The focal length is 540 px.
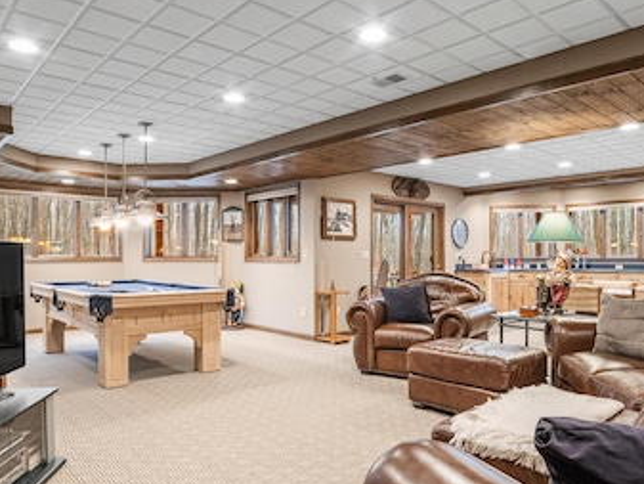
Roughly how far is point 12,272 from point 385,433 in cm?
234

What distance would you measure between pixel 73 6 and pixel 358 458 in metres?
2.96

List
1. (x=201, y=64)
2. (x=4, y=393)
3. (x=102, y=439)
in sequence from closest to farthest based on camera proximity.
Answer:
(x=4, y=393) < (x=102, y=439) < (x=201, y=64)

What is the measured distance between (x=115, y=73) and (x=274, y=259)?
4.33 meters

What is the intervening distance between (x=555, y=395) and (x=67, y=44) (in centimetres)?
354

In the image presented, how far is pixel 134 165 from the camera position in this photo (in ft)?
24.7

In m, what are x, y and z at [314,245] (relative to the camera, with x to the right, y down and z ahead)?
(-0.11, 0.07, 7.39)

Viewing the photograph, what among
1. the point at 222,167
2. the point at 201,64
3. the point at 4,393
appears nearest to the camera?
the point at 4,393

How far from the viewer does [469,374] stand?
3679mm

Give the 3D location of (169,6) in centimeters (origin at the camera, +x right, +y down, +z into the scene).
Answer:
(-85, -129, 307)

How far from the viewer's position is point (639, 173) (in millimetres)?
7957

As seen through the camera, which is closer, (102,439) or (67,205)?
(102,439)

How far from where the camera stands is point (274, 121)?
17.8ft

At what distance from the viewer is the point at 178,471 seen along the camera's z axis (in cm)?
277

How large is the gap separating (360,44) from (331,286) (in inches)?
174

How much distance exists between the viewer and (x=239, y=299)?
333 inches

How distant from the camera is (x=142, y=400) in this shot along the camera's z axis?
407 centimetres

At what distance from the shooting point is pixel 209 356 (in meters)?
5.14

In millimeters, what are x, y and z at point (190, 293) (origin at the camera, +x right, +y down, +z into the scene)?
(-1204, 480, 4882)

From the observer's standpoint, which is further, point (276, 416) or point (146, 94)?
point (146, 94)

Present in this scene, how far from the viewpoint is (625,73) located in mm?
3446

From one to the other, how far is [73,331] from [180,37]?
235 inches

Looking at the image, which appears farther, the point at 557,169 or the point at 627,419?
the point at 557,169
